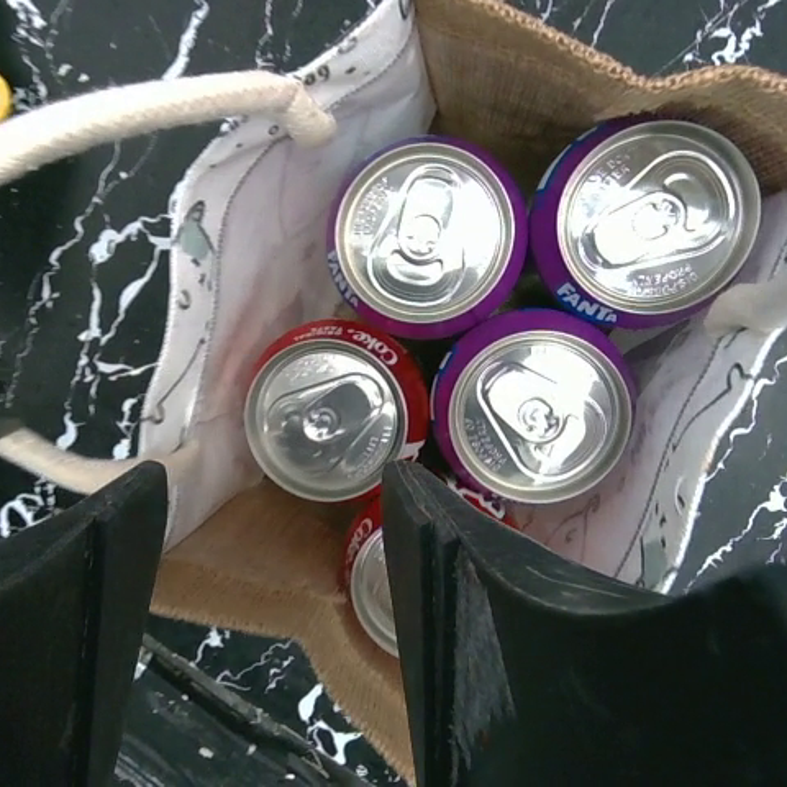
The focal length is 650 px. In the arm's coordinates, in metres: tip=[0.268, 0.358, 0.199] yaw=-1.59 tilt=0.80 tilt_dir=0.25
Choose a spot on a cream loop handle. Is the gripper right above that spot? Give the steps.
Cream loop handle: pixel (63, 130)
Going straight down, the gripper lands at: (329, 430)
Gap right in the image ≈ -0.038 m
Gap up in the image ≈ 0.073 m
Image right, in the arm's axes = (cos(yaw), sin(yaw)) = (cos(-1.59), sin(-1.59)) = (-0.019, -1.000)
Image up, in the arm's axes = (-sin(yaw), cos(yaw)) = (1.000, -0.019)
Move = gap right × image right + gap up × image up = -0.038 × (-0.019, -1.000) + 0.073 × (1.000, -0.019) = (0.074, 0.037) m
Target = tip + move = (0.268, 0.358) + (0.074, 0.037) = (0.342, 0.395) m
Length of the move = √(0.074² + 0.037²) = 0.083 m
Lined up (within 0.02 m)? 0.083 ≥ 0.02, so no
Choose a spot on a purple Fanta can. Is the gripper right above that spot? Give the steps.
Purple Fanta can: pixel (427, 254)
Going straight down, the gripper lands at: (329, 430)
Gap right in the image ≈ 0.030 m
Gap up in the image ≈ 0.056 m
Image right, in the arm's axes = (cos(yaw), sin(yaw)) = (cos(-1.59), sin(-1.59)) = (-0.019, -1.000)
Image up, in the arm's axes = (-sin(yaw), cos(yaw)) = (1.000, -0.019)
Move = gap right × image right + gap up × image up = 0.030 × (-0.019, -1.000) + 0.056 × (1.000, -0.019) = (0.055, -0.031) m
Target = tip + move = (0.268, 0.358) + (0.055, -0.031) = (0.323, 0.327) m
Length of the move = √(0.055² + (-0.031)²) = 0.063 m
Lined up (within 0.02 m)? 0.063 ≥ 0.02, so no
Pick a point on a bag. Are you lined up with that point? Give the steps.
Bag: pixel (507, 82)
Going straight down, the gripper lands at: (329, 430)
Gap right in the image ≈ 0.052 m
Gap up in the image ≈ 0.108 m
Image right, in the arm's axes = (cos(yaw), sin(yaw)) = (cos(-1.59), sin(-1.59)) = (-0.019, -1.000)
Image up, in the arm's axes = (-sin(yaw), cos(yaw)) = (1.000, -0.019)
Move = gap right × image right + gap up × image up = 0.052 × (-0.019, -1.000) + 0.108 × (1.000, -0.019) = (0.107, -0.054) m
Target = tip + move = (0.268, 0.358) + (0.107, -0.054) = (0.375, 0.304) m
Length of the move = √(0.107² + (-0.054)²) = 0.120 m
Lined up (within 0.02 m)? 0.120 ≥ 0.02, so no
